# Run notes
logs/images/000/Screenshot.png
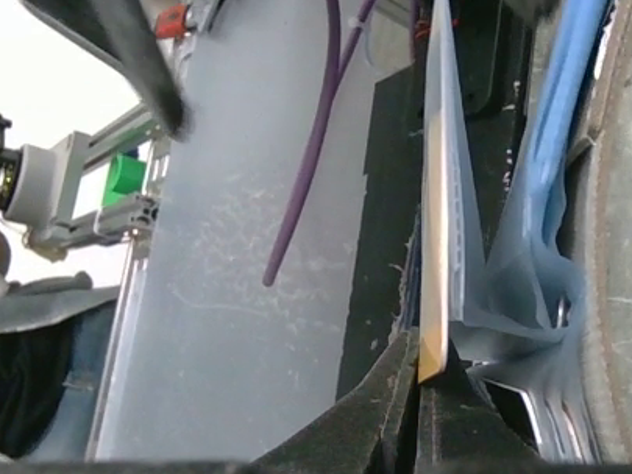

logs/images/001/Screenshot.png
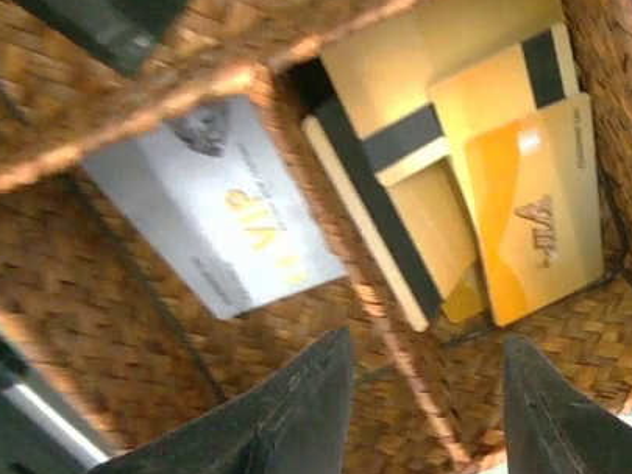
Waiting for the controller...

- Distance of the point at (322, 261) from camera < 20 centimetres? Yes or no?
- no
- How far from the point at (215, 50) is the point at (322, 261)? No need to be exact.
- ~9 centimetres
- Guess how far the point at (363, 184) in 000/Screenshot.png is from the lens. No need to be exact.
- ~44 centimetres
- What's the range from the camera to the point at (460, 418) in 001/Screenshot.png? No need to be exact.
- ~25 centimetres
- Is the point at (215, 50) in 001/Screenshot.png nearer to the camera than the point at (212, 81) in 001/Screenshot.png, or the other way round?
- the point at (212, 81) in 001/Screenshot.png
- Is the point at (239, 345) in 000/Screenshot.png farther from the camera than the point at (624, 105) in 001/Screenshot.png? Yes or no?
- yes
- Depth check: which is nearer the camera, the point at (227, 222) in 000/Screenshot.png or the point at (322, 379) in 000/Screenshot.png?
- the point at (322, 379) in 000/Screenshot.png
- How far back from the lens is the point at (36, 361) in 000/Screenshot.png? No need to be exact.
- ~103 centimetres
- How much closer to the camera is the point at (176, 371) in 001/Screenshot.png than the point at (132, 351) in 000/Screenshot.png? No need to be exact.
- 44 centimetres
